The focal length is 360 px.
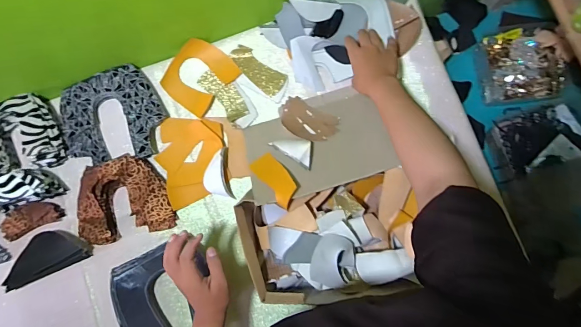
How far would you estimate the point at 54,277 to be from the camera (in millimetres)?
680

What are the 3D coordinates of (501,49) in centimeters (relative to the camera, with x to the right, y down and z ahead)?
(44.6, -24.1, 74.9)

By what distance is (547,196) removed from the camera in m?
0.711

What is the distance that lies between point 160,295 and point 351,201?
396mm

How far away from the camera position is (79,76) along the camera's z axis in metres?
0.716

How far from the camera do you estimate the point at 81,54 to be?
65.8cm

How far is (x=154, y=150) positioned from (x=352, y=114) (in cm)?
39.3

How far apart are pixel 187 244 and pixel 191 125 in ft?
0.891

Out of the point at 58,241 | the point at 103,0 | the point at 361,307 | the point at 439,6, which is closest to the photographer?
the point at 361,307

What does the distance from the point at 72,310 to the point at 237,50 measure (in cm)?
58.8

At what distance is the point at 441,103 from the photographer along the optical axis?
663 mm

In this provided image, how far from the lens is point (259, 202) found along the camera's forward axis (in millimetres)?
565

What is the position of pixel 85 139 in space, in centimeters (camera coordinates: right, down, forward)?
(-39.9, -4.7, 69.2)

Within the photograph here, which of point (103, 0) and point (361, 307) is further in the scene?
point (103, 0)

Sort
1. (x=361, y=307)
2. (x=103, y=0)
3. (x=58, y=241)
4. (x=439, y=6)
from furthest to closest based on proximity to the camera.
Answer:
(x=439, y=6) → (x=58, y=241) → (x=103, y=0) → (x=361, y=307)

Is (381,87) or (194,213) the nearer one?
(381,87)

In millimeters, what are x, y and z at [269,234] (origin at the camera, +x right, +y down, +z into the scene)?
(-35, 118, 590)

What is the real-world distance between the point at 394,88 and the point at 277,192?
24.3 cm

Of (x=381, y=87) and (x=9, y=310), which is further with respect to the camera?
(x=9, y=310)

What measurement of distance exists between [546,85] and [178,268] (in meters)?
0.783

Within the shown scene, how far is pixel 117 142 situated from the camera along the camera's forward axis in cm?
78.9

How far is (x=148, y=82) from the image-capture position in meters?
0.699

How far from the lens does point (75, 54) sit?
2.151 ft
